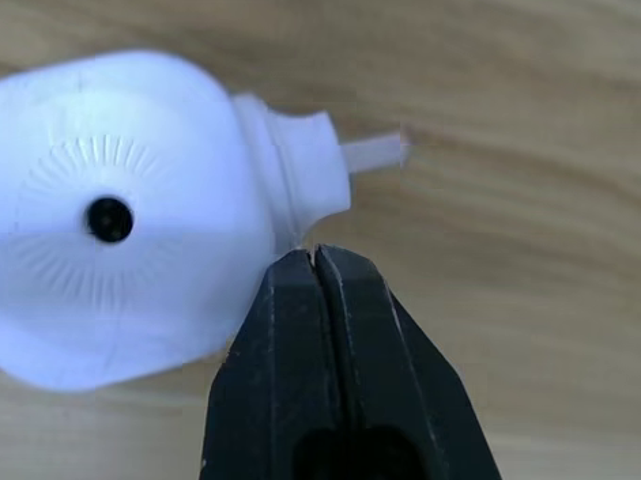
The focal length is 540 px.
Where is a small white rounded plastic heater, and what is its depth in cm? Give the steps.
Position in the image: (100, 219)
Edge pixels: (136, 52), (211, 352)
Size in the image = sqrt((211 - 136)**2 + (352 - 52)**2) = 309 px
Actual size ~ 5.5 cm
Depth = focal length * actual size / size in the image = 540 * 5.5 / 309 = 9.6 cm
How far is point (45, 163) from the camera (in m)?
0.091
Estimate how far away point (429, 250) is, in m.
0.136
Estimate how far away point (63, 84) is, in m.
0.092
